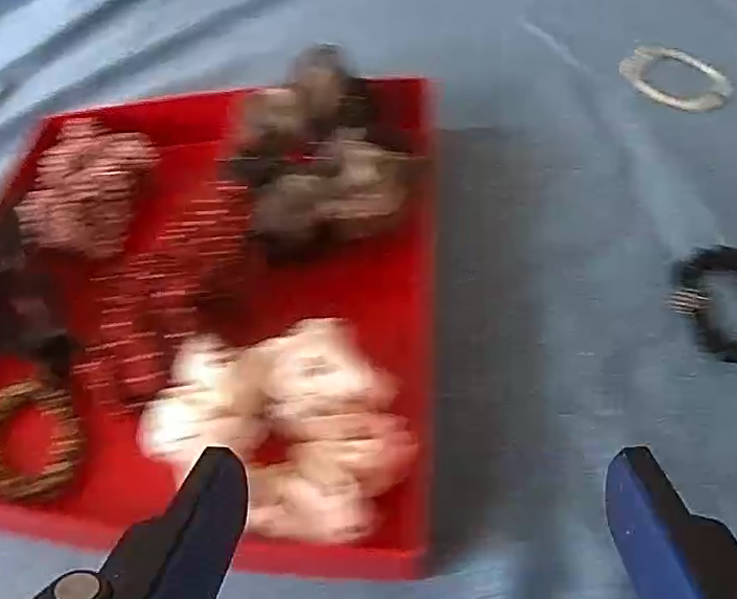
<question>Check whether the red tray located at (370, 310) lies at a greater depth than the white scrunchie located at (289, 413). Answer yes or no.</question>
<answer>yes</answer>
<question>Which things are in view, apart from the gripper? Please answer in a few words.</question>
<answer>Red tray, scrunchies, ring-shaped items, blue cloth</answer>
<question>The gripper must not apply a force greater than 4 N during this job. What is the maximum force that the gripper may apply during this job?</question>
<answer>4 N</answer>
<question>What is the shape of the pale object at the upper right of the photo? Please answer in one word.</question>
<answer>Oval</answer>
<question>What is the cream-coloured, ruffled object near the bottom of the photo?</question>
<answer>It is a scrunchie.</answer>
